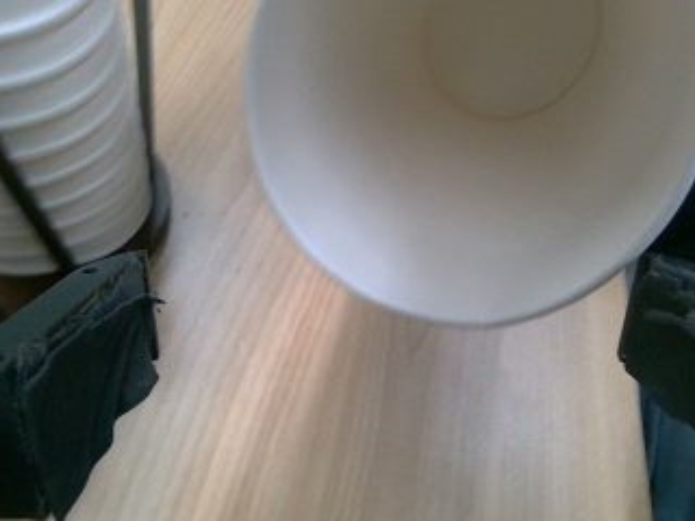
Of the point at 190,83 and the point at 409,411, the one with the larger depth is the point at 190,83.
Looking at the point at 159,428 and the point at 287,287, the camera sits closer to the point at 159,428.
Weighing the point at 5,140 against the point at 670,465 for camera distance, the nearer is the point at 5,140.
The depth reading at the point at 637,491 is 22.6 cm.
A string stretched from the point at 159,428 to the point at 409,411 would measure 10.9 cm.
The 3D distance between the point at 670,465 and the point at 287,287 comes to 20.6 cm.
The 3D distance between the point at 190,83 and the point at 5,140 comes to 17.3 cm.
